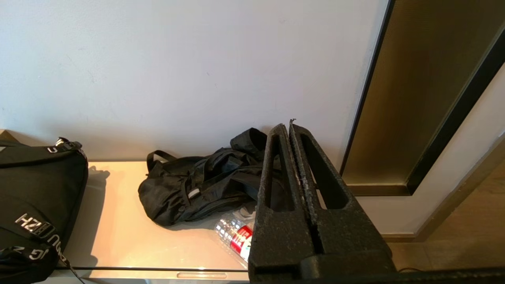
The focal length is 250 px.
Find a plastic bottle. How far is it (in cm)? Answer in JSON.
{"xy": [234, 231], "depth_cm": 60.9}
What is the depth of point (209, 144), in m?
0.809
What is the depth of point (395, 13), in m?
0.491
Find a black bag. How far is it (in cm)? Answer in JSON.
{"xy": [42, 170], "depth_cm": 62.8}
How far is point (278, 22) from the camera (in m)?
0.517
